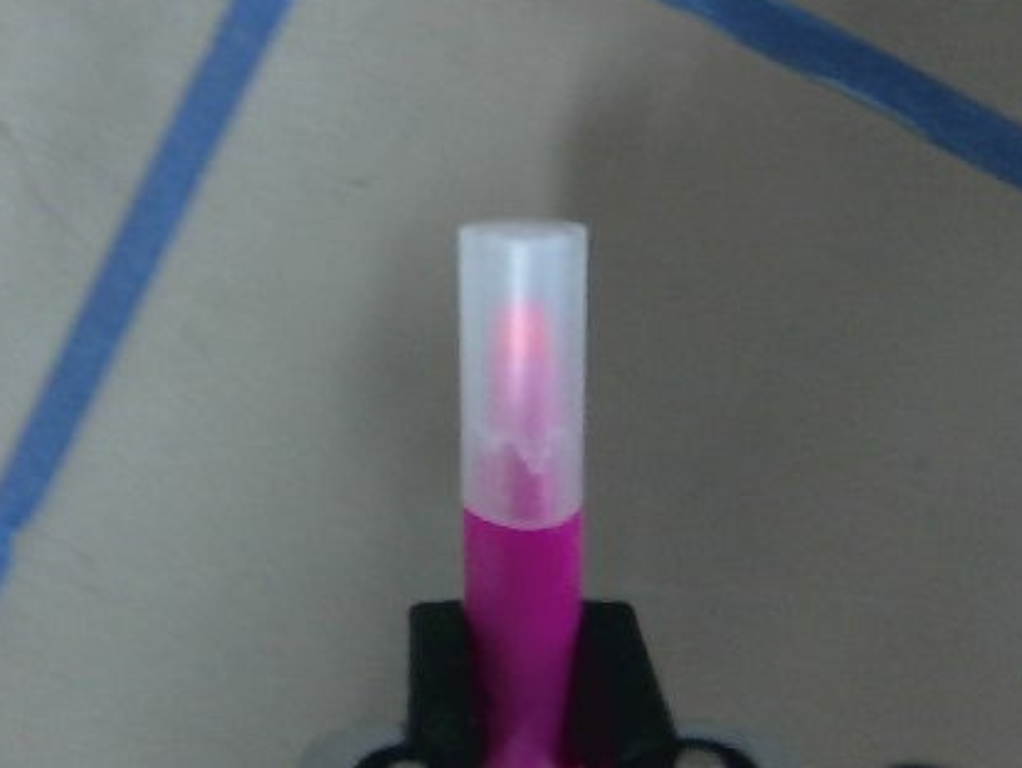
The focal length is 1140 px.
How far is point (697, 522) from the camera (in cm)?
23.4
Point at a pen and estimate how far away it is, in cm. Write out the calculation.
Position in the image: (519, 270)
Edges: (465, 537), (581, 537)
Size in the image = 581 - 465 = 116 px
Physical size ≈ 1.5 cm
Distance = focal length * physical size / size in the image = 1140 * 1.5 / 116 = 14.7 cm
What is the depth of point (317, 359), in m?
0.225
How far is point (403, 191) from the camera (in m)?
0.215
